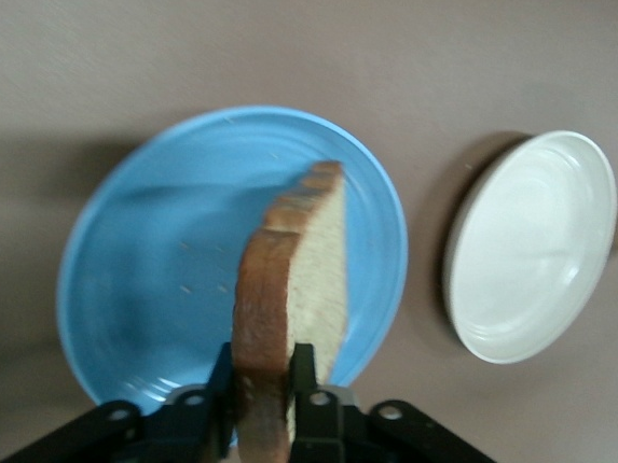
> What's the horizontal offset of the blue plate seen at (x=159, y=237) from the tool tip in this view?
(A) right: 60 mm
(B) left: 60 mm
(B) left: 60 mm
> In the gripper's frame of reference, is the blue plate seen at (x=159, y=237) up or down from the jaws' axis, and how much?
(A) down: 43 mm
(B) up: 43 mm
(B) up: 43 mm
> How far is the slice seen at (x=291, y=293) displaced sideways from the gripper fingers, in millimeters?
right: 10 mm
